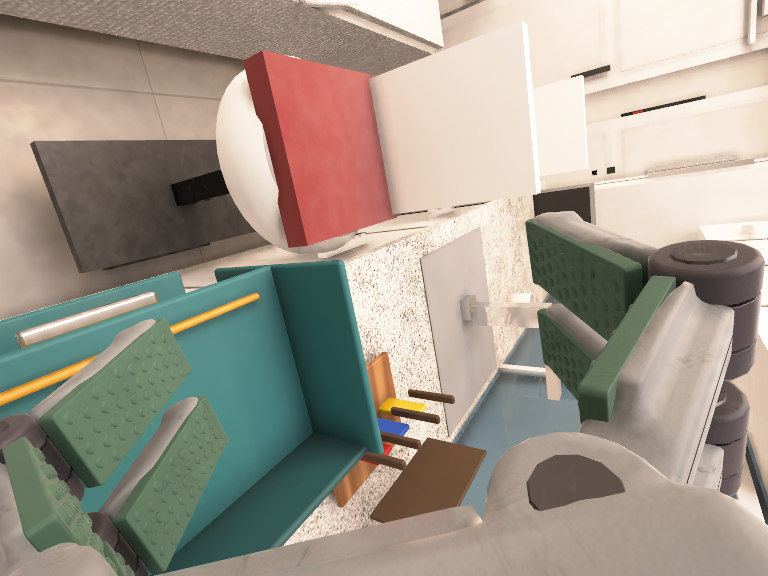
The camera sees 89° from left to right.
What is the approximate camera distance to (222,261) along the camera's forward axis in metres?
1.38

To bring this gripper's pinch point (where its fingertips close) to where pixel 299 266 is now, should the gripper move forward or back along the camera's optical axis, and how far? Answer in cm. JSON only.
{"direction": "forward", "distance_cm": 22.3}

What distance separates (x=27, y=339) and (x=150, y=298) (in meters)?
0.09

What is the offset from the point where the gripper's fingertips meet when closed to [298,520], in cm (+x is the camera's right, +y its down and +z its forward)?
(-5.9, 16.3, 17.8)

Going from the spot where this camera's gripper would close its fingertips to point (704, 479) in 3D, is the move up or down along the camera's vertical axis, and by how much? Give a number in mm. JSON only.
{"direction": "down", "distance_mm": 17}

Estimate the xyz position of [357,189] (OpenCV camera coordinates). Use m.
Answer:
(-0.056, -0.208, 0.832)

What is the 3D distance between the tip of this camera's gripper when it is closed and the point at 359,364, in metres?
0.23

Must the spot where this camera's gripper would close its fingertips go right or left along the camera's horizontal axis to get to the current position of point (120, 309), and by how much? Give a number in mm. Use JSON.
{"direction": "left", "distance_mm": 213}

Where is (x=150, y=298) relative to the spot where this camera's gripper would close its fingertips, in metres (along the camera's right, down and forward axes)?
(-0.200, -0.008, 0.221)

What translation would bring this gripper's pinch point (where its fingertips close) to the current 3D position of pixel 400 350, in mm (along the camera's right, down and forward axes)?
(45, 127, 781)

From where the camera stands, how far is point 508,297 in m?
1.57

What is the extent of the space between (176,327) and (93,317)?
0.263ft

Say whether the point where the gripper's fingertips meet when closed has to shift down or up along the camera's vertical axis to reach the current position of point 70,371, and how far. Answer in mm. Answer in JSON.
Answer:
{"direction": "down", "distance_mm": 34}

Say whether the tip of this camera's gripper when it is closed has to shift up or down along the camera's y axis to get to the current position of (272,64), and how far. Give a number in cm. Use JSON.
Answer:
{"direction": "up", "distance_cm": 38.4}

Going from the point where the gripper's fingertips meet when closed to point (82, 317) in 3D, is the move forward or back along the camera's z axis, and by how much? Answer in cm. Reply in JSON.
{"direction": "forward", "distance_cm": 17.9}

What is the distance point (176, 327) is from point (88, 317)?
0.08 meters

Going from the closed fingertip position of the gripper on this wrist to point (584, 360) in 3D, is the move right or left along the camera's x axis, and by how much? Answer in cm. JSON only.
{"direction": "right", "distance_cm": 5.8}

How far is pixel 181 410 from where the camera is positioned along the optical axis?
124 mm

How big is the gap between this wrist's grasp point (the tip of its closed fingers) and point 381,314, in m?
0.72

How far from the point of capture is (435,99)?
2.646ft
